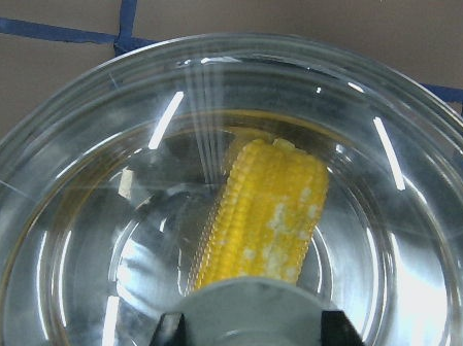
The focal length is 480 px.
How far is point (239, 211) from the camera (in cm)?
23.8
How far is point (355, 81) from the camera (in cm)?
19.2
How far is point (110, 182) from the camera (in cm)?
24.5
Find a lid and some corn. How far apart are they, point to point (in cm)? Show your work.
Lid: pixel (38, 228), depth ~ 20.5 cm
Corn: pixel (264, 216), depth ~ 23.4 cm
Difference across the image ~ 9.9 cm
Depth difference = 23.4 - 20.5 = 2.9 cm
Distance = sqrt(difference across the image**2 + depth difference**2) = sqrt(9.9**2 + 2.9**2) = 10.3 cm
